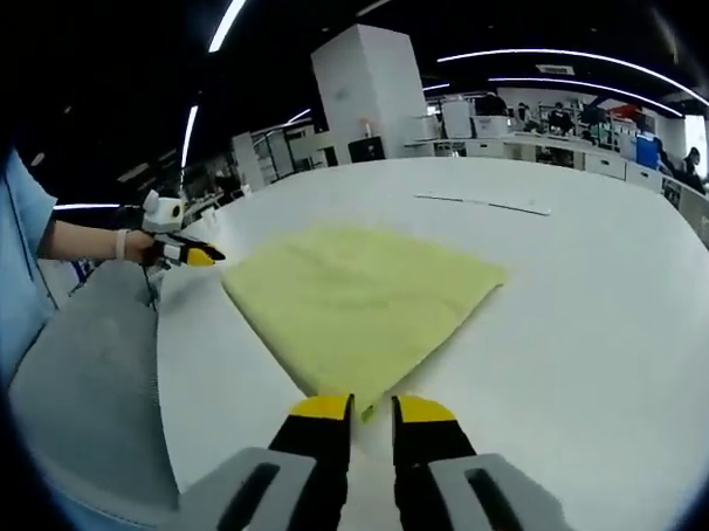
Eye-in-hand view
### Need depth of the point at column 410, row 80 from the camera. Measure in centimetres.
254.1 centimetres

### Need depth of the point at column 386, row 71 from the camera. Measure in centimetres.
231.1 centimetres

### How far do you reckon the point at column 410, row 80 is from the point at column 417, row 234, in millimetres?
3331 millimetres

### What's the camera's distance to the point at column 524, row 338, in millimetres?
148 millimetres

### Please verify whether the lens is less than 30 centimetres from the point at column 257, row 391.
yes

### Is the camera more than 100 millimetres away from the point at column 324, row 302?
yes

